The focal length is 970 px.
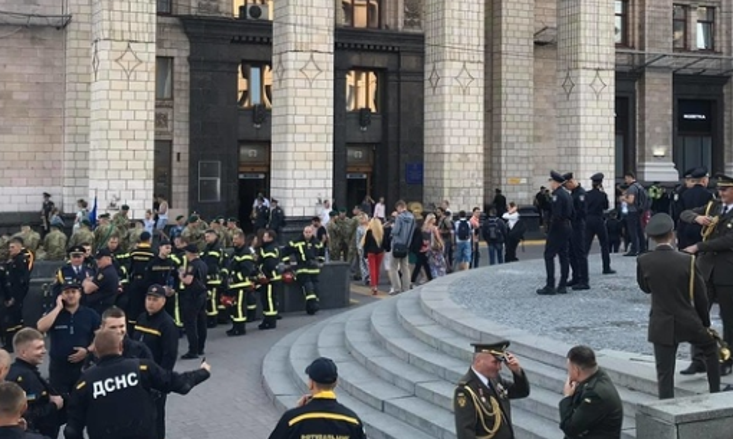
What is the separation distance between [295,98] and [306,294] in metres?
9.22

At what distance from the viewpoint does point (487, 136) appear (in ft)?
116

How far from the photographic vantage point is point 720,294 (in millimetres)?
9343

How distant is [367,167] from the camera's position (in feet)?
115

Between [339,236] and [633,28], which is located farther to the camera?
[633,28]

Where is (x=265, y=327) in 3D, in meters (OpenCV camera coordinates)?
(-1.82, 1.95, 17.95)

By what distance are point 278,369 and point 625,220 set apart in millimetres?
11898

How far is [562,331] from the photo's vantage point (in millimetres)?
11967

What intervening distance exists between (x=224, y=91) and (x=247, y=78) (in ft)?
3.83

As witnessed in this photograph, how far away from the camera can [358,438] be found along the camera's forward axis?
6.44 meters

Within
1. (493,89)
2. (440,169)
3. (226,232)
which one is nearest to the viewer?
(226,232)

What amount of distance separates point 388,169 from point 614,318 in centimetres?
2214

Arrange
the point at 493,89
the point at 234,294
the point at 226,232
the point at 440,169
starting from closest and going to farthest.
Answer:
1. the point at 234,294
2. the point at 226,232
3. the point at 440,169
4. the point at 493,89

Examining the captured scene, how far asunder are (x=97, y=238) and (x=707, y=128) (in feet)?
97.7

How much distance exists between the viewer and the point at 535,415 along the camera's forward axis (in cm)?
939

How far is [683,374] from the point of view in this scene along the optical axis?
907 centimetres

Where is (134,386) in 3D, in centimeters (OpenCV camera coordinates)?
(-162, 116, 703)

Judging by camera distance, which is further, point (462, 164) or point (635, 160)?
point (635, 160)

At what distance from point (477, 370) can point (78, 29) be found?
960 inches

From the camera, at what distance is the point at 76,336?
1031 centimetres

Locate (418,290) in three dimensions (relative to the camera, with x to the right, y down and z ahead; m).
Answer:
(0.95, 1.26, 17.41)

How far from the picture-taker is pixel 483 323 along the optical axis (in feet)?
41.1
